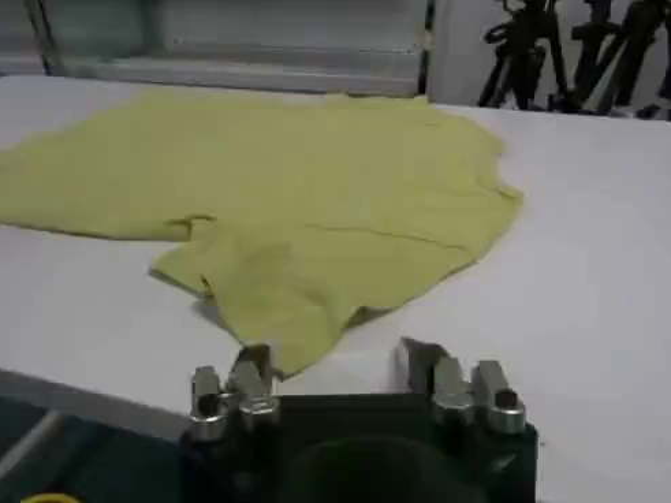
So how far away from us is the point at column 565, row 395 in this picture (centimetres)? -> Around 19.5cm.
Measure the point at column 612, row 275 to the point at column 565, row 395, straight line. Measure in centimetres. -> Approximately 11.2cm.
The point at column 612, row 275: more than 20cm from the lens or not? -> yes
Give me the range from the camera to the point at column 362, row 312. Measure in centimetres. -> The point at column 362, row 312 sits about 23.9cm away.
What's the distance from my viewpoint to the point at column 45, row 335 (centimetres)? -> Roughly 22.0cm from the viewpoint.
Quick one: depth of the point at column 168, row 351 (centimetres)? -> 21.3cm from the camera.
